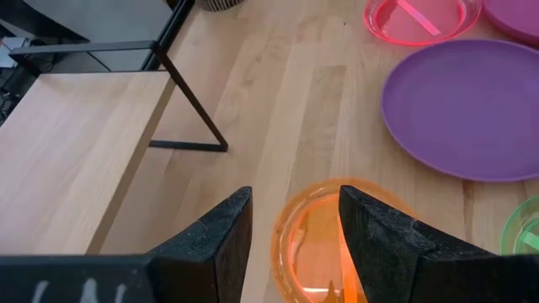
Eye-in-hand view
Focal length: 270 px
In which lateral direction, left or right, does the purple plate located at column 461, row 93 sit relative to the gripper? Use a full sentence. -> The lateral correction needed for the purple plate located at column 461, row 93 is to the right.
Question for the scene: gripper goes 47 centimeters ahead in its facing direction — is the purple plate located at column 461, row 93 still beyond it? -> no
